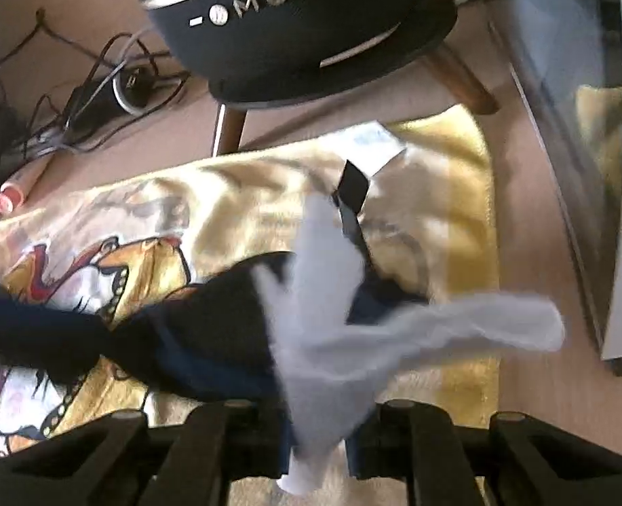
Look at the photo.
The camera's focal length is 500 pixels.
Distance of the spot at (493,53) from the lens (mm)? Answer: Looks like 352 mm.
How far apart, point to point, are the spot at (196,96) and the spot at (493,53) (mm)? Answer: ~305 mm
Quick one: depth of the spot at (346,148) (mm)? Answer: The camera is 327 mm from the spot at (346,148).
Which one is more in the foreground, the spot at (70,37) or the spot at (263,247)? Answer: That's the spot at (263,247).
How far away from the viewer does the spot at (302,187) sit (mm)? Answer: The depth is 319 mm.
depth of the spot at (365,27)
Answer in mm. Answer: I'd estimate 276 mm.
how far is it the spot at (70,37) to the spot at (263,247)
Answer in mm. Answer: Roughly 454 mm in a straight line.
